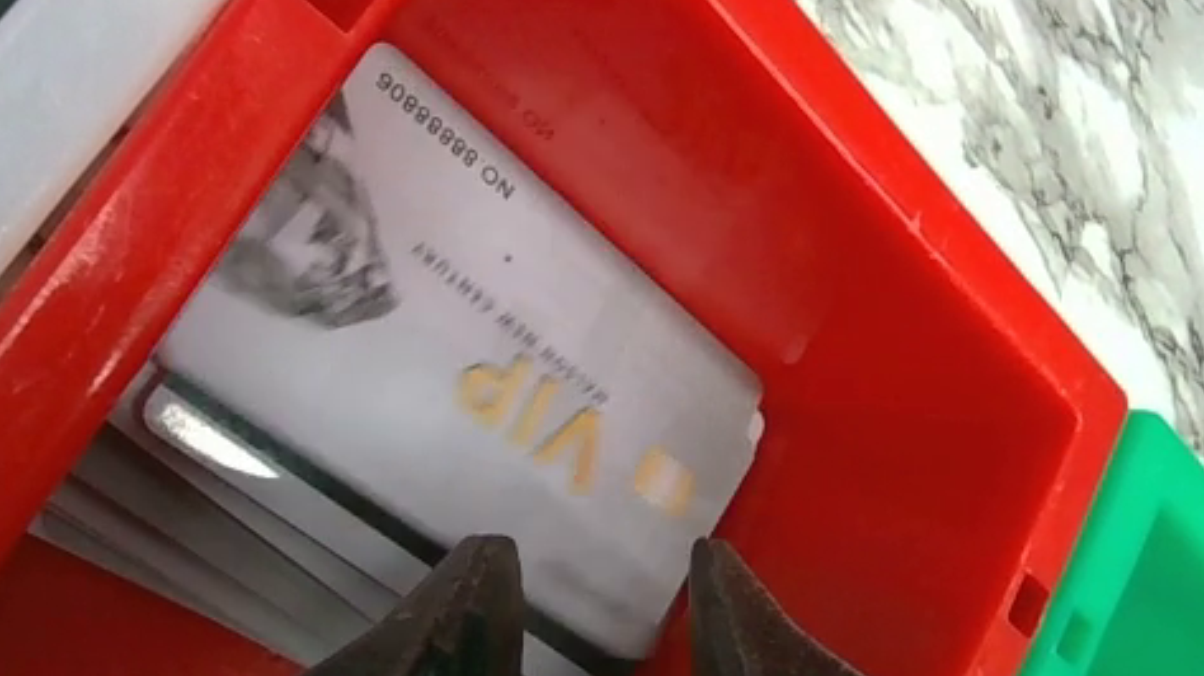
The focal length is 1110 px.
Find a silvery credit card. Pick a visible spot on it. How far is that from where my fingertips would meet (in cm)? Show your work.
Where the fingertips would meet: pixel (603, 561), depth ~ 14.9 cm
Silvery credit card: pixel (422, 324), depth ~ 15.7 cm
Forward = object depth - fingertip depth = 15.7 - 14.9 = 0.8 cm
Right of the fingertips ~ -2.6 cm
Down from the fingertips ~ -3.3 cm
Total distance = sqrt(forward**2 + right**2 + down**2) = sqrt(0.8**2 + (-2.6)**2 + (-3.3)**2) = 4.3 cm
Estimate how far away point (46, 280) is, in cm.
8.0
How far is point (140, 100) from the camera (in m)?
0.084
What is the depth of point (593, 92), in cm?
13.7
